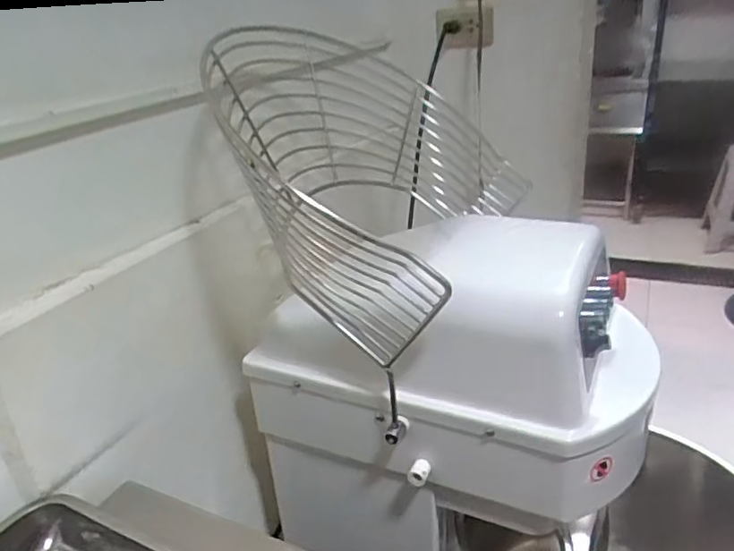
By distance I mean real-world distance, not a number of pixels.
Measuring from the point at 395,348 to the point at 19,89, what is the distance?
2.063 ft

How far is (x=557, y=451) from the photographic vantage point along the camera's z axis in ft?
2.126

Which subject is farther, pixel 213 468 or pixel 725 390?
pixel 725 390

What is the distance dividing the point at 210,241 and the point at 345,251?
1.060ft

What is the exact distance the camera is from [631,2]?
6.903ft

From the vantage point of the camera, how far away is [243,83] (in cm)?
89.3

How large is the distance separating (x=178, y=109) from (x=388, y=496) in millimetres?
573

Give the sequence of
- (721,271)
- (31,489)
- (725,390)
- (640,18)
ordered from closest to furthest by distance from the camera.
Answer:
(31,489) < (725,390) < (640,18) < (721,271)

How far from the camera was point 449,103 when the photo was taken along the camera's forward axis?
3.061ft

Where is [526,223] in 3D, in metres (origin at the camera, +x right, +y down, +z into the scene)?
(0.227, -0.074, 0.842)

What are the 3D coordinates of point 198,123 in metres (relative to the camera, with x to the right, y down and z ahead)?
(-0.216, -0.194, 0.757)

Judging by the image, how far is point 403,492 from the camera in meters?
0.798

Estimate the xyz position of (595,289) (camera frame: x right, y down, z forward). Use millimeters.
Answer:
(291, 18, 754)

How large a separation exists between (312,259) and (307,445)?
1.058ft

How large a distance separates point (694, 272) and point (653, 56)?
0.901 meters

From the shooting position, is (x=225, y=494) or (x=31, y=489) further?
(x=225, y=494)

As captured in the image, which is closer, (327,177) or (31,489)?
(31,489)

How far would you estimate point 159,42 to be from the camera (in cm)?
72.2

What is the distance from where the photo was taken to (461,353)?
0.676m

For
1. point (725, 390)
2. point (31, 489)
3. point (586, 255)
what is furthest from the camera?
point (725, 390)

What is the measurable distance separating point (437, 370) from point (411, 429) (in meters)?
0.092

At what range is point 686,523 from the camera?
0.929m

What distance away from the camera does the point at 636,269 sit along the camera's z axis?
2.483 metres
